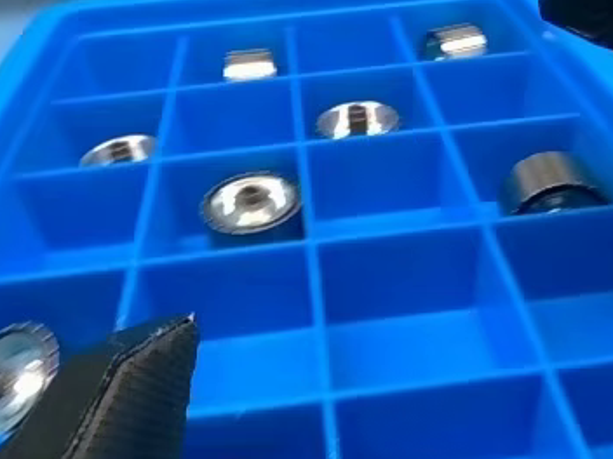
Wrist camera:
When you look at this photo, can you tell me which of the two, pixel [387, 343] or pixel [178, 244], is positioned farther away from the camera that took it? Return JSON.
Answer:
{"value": "pixel [178, 244]"}
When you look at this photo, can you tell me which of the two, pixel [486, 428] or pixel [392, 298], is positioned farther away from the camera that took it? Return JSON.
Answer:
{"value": "pixel [392, 298]"}
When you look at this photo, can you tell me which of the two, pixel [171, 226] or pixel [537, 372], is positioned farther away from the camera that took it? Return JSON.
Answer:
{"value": "pixel [171, 226]"}
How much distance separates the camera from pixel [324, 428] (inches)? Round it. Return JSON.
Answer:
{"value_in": 6}
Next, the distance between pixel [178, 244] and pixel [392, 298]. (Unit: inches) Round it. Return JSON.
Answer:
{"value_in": 3}
